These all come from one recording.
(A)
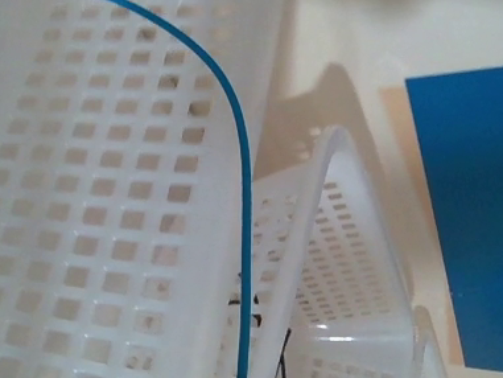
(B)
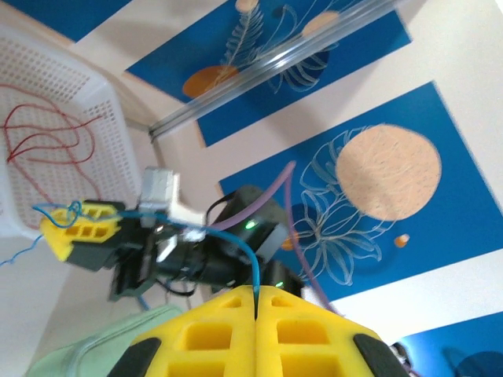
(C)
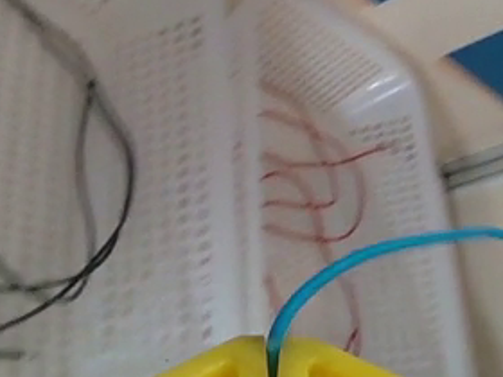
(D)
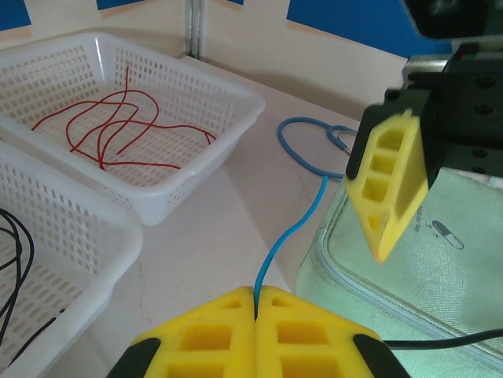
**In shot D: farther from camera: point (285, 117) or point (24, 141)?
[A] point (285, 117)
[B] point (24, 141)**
[A] point (285, 117)

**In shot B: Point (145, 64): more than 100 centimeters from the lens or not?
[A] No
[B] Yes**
[A] No

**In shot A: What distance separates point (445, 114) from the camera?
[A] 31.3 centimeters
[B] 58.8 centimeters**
[A] 31.3 centimeters

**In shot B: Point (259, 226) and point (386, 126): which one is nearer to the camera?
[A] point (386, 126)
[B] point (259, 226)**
[B] point (259, 226)

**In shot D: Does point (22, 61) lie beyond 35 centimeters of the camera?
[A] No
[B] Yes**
[B] Yes

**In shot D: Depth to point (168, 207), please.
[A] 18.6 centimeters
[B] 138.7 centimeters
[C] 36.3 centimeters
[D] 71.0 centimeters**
[C] 36.3 centimeters

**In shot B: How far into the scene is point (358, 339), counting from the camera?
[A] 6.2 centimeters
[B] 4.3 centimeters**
[A] 6.2 centimeters

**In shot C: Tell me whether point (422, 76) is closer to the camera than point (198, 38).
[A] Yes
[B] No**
[B] No

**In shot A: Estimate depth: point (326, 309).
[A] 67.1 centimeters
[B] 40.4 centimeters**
[B] 40.4 centimeters

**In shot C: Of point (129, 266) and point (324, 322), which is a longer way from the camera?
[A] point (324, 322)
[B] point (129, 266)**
[A] point (324, 322)

